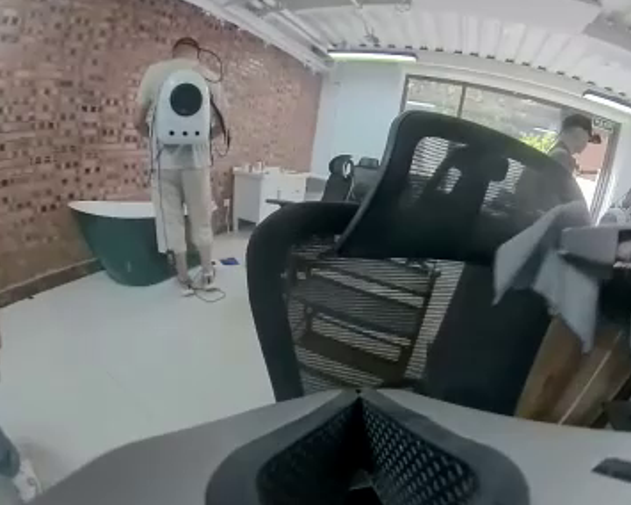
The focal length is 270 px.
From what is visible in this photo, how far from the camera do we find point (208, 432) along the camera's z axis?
0.071 m

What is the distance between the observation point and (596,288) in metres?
0.151

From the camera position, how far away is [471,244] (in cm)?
28.2

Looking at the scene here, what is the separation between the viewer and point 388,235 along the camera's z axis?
274mm

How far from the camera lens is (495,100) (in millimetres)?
2737

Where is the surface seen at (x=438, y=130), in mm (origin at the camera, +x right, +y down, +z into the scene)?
(121, -125, 237)

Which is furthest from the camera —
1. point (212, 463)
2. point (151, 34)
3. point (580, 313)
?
point (151, 34)

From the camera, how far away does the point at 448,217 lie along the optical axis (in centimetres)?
27.1

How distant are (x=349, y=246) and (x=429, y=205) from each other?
0.097 metres

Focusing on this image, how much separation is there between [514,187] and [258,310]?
34.1 centimetres

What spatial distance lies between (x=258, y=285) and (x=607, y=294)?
0.349m

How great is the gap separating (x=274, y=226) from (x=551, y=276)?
0.289 metres

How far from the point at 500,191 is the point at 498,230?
4.8 centimetres

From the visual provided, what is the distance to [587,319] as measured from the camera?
0.512 ft

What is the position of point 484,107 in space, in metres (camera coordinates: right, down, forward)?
(2.183, -1.958, 2.846)

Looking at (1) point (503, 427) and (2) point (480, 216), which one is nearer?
(1) point (503, 427)

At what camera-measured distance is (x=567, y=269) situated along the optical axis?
0.588 feet

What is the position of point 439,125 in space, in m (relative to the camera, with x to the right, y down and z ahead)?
(0.122, -0.130, 0.235)

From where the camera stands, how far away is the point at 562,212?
0.188 meters

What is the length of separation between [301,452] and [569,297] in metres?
0.255

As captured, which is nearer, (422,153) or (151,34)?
(422,153)

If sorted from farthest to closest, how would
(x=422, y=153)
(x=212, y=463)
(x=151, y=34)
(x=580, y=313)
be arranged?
(x=151, y=34) → (x=422, y=153) → (x=580, y=313) → (x=212, y=463)

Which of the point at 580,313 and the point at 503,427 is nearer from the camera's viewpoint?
the point at 503,427
